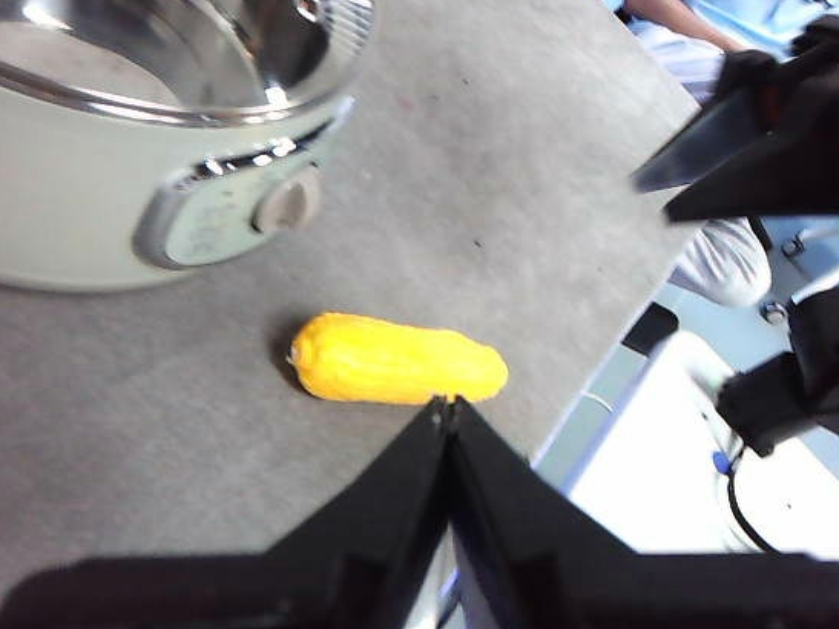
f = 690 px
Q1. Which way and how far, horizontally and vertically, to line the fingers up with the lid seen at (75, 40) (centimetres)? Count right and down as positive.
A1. -21.1, -5.9

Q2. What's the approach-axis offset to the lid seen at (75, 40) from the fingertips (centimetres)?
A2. 30.6

